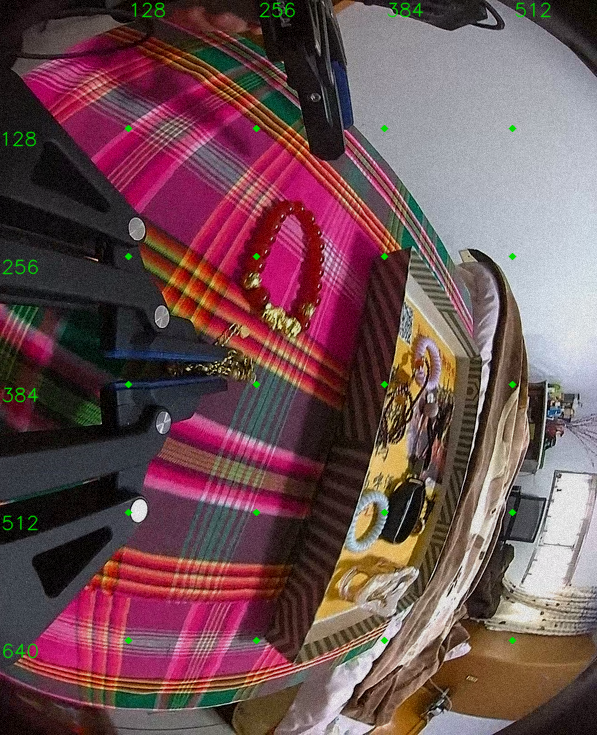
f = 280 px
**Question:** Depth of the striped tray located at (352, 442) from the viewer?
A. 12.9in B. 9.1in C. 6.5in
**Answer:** C

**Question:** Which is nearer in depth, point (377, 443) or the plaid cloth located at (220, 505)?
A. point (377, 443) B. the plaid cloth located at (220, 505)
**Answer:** B

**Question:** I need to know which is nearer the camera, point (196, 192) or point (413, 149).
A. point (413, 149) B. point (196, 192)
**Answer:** B

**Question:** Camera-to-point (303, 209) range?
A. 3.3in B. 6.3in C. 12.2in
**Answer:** B

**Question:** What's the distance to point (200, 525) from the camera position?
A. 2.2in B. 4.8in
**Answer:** B

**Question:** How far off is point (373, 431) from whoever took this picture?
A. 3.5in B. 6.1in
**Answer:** B

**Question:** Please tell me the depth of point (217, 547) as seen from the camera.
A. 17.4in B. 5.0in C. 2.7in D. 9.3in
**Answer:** B

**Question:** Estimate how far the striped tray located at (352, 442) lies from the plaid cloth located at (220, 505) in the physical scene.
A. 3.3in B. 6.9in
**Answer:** A

